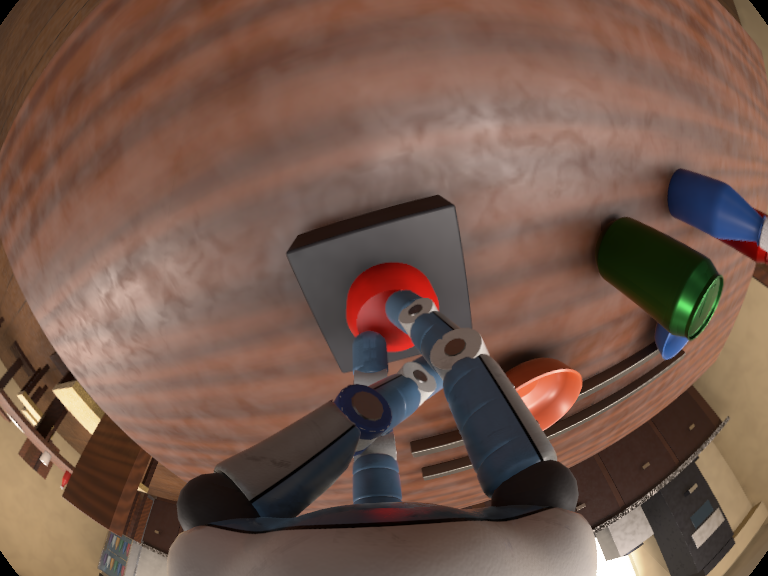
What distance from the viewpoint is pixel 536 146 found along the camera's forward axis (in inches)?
6.47

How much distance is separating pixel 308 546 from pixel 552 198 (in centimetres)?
23.6

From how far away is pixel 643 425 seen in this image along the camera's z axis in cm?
197.9

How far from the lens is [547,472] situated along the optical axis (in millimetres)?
39

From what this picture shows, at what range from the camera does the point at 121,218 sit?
6.24 inches

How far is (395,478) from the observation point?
0.092 meters

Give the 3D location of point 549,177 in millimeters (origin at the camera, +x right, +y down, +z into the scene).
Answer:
(125, -84, 176)

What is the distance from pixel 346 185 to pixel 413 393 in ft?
0.439

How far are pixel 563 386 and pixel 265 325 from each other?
315mm

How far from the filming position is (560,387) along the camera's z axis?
0.263 metres

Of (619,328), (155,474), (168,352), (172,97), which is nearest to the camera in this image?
(172,97)

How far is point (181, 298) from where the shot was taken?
0.654 ft

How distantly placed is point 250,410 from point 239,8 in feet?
1.214

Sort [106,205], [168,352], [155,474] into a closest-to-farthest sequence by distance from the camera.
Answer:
[106,205] → [168,352] → [155,474]

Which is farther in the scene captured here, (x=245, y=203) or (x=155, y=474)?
(x=155, y=474)

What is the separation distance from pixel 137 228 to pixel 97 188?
64mm

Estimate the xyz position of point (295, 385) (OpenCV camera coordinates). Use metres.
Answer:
(-0.086, 0.095, 0.253)

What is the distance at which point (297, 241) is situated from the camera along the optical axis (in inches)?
6.51

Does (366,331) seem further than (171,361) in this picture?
No

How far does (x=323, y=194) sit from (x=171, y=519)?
5013mm

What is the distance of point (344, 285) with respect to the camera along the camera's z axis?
165 millimetres

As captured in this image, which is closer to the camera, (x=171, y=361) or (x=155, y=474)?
(x=171, y=361)

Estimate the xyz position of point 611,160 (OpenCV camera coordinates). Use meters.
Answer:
(0.196, -0.110, 0.168)
